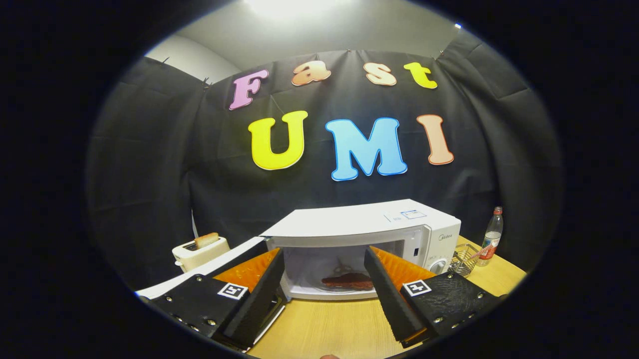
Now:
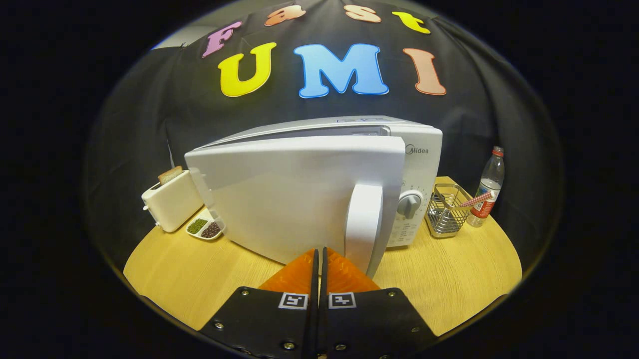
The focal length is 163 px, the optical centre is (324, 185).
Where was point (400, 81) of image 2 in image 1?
[415, 155]
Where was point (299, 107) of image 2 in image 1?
[331, 187]
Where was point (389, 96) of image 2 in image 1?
[407, 174]
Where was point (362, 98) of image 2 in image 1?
[385, 178]
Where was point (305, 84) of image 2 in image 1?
[337, 166]
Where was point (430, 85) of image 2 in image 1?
[440, 154]
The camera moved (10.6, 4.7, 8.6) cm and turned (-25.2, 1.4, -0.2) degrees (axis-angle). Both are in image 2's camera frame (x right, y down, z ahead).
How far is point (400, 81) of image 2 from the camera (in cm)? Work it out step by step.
In image 1: (415, 155)
Lens distortion: too large to triangulate
Estimated depth ≈ 44.6 cm
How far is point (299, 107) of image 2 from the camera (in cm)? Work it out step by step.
In image 1: (331, 187)
Lens distortion: too large to triangulate
Estimated depth ≈ 55.0 cm
